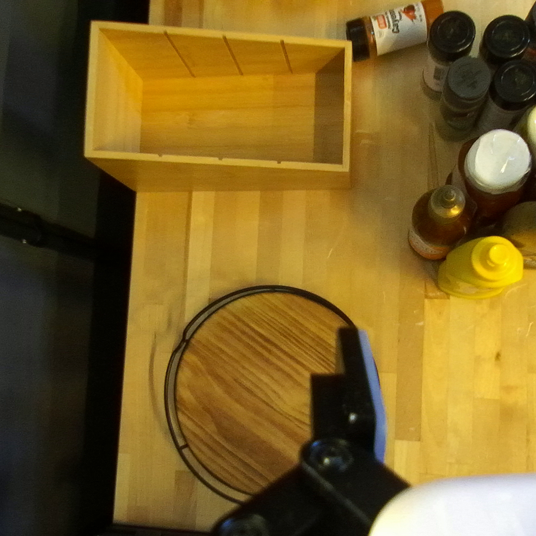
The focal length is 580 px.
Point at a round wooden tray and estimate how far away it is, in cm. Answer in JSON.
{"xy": [258, 342], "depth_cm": 65.5}
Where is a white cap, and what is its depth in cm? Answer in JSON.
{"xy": [500, 155], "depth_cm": 51.1}
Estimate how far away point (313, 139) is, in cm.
68.2
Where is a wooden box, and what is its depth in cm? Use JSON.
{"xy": [218, 109], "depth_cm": 70.1}
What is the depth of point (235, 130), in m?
0.696
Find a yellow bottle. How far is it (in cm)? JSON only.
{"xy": [481, 266], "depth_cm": 51.7}
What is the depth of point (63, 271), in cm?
84.1
